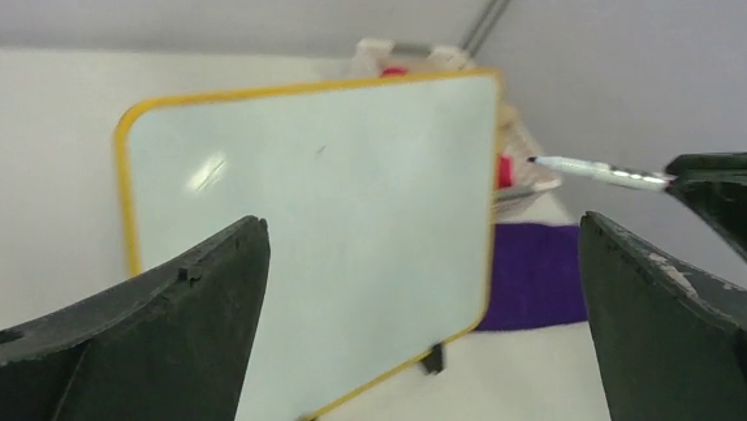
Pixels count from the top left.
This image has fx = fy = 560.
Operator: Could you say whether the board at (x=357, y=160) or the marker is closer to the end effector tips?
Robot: the marker
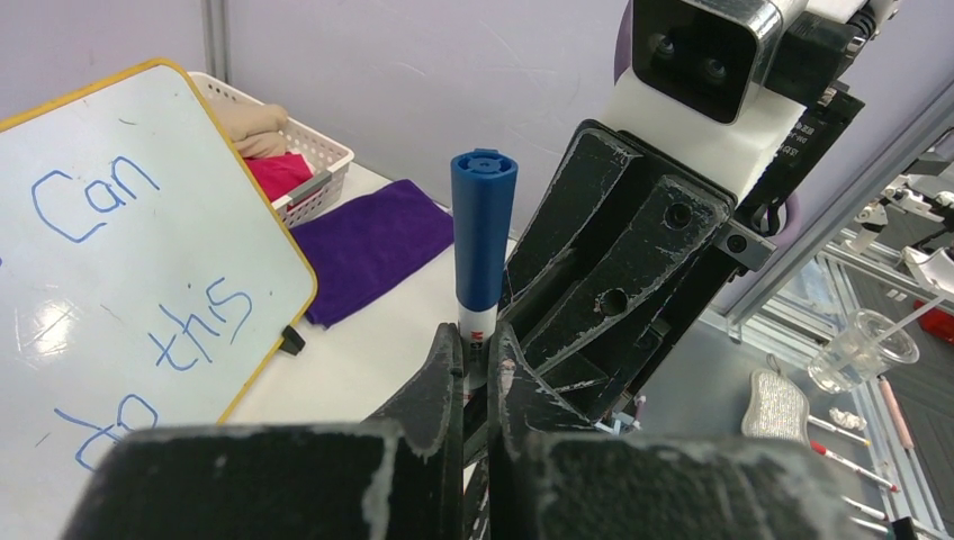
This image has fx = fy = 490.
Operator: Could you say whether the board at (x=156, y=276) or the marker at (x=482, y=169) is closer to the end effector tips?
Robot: the marker
